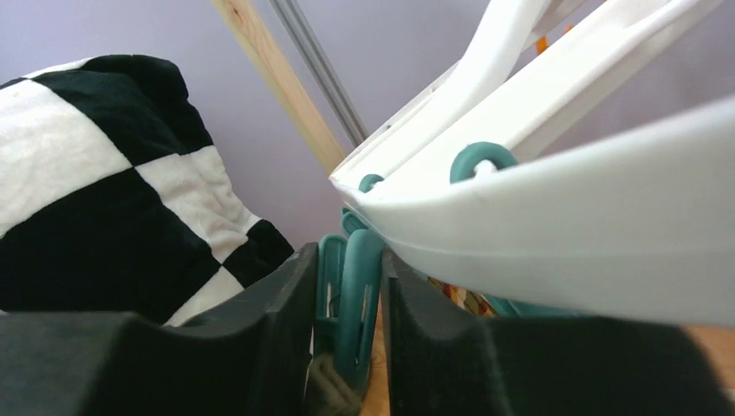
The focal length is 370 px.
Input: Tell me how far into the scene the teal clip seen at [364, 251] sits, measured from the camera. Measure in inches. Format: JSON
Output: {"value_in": 5.4}
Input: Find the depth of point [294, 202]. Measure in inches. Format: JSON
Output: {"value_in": 28.6}
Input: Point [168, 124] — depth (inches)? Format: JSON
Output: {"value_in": 18.1}
